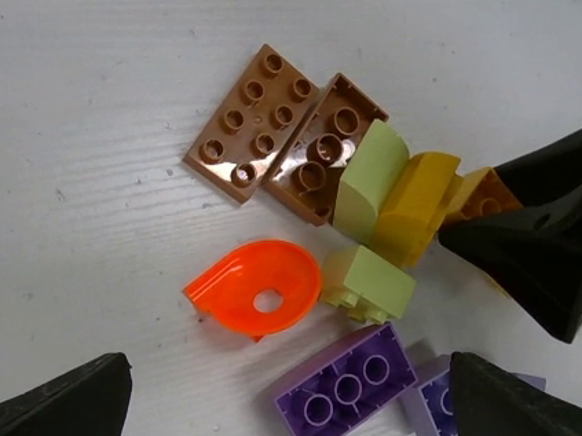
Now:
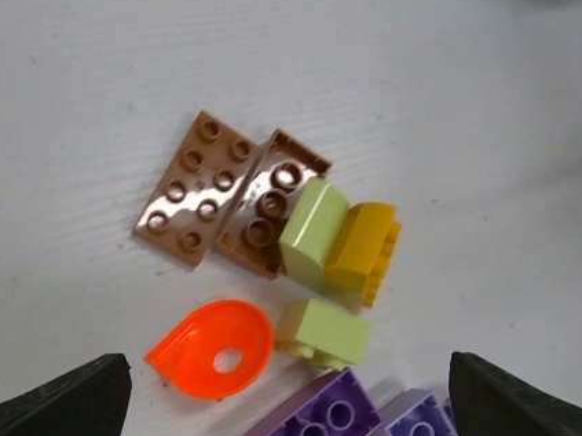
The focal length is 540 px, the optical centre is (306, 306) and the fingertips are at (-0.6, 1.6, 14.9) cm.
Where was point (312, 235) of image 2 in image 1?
[371, 178]
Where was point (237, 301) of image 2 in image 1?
[283, 242]
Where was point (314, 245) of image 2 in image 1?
[372, 189]
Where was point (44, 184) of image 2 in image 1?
[99, 99]
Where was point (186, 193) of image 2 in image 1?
[242, 125]
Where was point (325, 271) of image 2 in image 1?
[379, 218]
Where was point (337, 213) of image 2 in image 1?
[397, 160]
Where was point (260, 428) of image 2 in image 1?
[295, 374]
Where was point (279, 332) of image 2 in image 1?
[322, 278]
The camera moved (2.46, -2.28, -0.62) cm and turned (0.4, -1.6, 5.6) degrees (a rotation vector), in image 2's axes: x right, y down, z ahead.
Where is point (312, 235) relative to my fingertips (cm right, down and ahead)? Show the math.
In image 1: (371, 178)
Lens distortion: small
With the camera's turn undone = (371, 178) rotated by (-0.4, 1.6, -5.6) degrees = (374, 175)
Parallax in x = 374 - 312 = 62 px
Pixels from centre = 374 - 306 = 68 px
Depth = (focal length · move right - pixels from centre · move ahead) / parallax = (540 · 2.46 - 68 · (-0.62)) / 62 = (1328.4 - (-42.16)) / 62 = 1370.56 / 62 = 22.1 cm
Right of the camera = (x - centre x) · depth / focal length = (312 - 306) · 22.1 / 540 = 0.2 cm
Down from the camera = (y - centre y) · depth / focal length = (235 - 306) · 22.1 / 540 = -2.9 cm
Offset = (right, down, depth) - fingertips = (0.2, -2.9, 22.1) - (-0.6, 1.6, 14.9) = (0.8, -4.5, 7.2) cm
Between the fingers? no
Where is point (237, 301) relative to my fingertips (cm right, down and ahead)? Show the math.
In image 1: (283, 242)
Lens distortion: small
With the camera's turn undone = (283, 242) rotated by (-0.4, 1.6, -5.6) degrees = (292, 248)
Parallax in x = 292 - 237 = 55 px
Pixels from centre = 292 - 306 = -14 px
Depth = (focal length · move right - pixels from centre · move ahead) / parallax = (540 · 2.46 - (-14) · (-0.62)) / 55 = (1328.4 - 8.68) / 55 = 1319.72 / 55 = 24.0 cm
Right of the camera = (x - centre x) · depth / focal length = (237 - 306) · 24.0 / 540 = -3.1 cm
Down from the camera = (y - centre y) · depth / focal length = (301 - 306) · 24.0 / 540 = -0.2 cm
Offset = (right, down, depth) - fingertips = (-3.1, -0.2, 24.0) - (-0.6, 1.6, 14.9) = (-2.5, -1.8, 9.1) cm
Between the fingers? no
